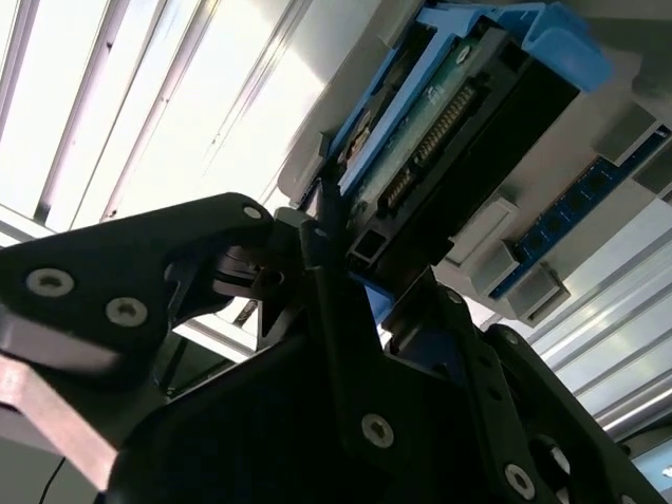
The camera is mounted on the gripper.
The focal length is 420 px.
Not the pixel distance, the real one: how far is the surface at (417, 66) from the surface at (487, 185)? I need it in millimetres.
It comes to 54 mm.
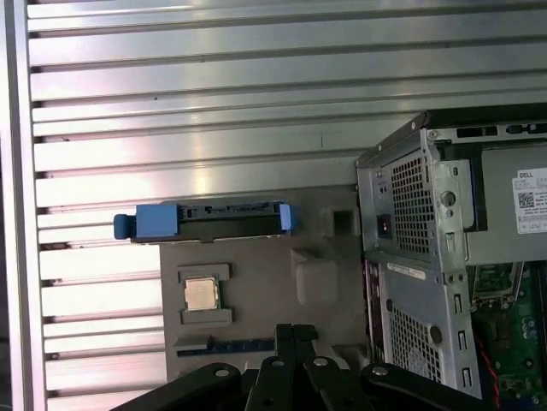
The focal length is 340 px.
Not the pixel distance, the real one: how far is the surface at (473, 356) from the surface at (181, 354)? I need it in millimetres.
It comes to 259 mm.
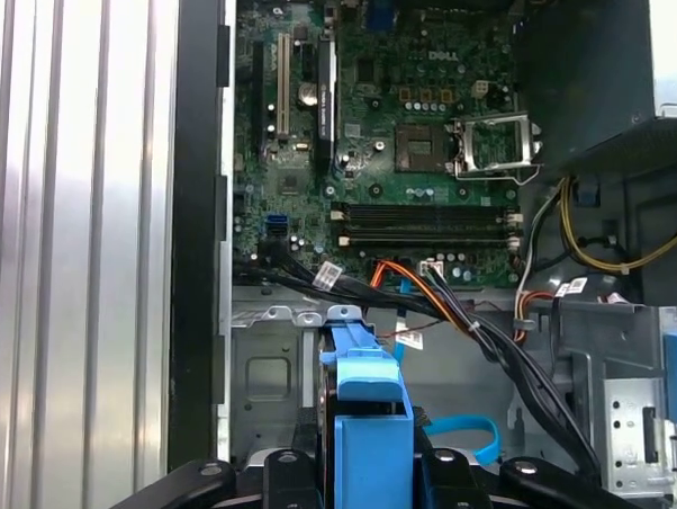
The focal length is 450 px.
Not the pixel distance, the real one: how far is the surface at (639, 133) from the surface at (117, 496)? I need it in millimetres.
It comes to 461 mm.
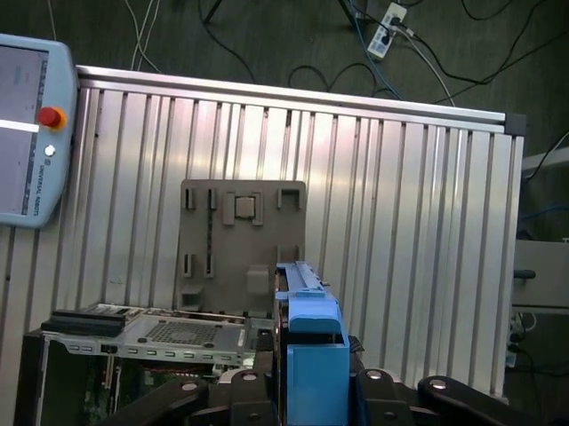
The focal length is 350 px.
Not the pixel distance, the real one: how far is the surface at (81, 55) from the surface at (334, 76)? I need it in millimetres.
It comes to 1042 mm.
